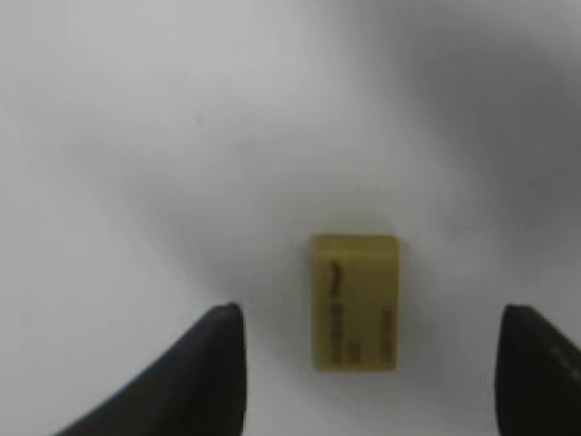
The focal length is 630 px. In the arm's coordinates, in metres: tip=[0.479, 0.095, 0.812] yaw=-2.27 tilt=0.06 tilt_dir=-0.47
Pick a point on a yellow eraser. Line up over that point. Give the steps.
Yellow eraser: at (357, 303)
Going straight down, the gripper lands at: (367, 278)
Offset right in the picture: about -0.003 m
Offset up in the picture: about -0.006 m
Picture right, in the arm's axes = (cos(yaw), sin(yaw)) = (cos(-2.27), sin(-2.27)) = (-0.644, -0.765)
Picture up, in the arm's axes = (-sin(yaw), cos(yaw)) = (0.765, -0.644)
Move = offset right * picture right + offset up * picture up = -0.003 * (-0.644, -0.765) + (-0.006) * (0.765, -0.644) = (-0.003, 0.006) m
New position = tip + move = (0.479, 0.095) + (-0.003, 0.006) = (0.476, 0.101) m
Distance to move = sqrt((-0.003)^2 + 0.006^2) = 0.007 m
Lined up before moving (within 0.02 m)? 0.007 < 0.02, so yes
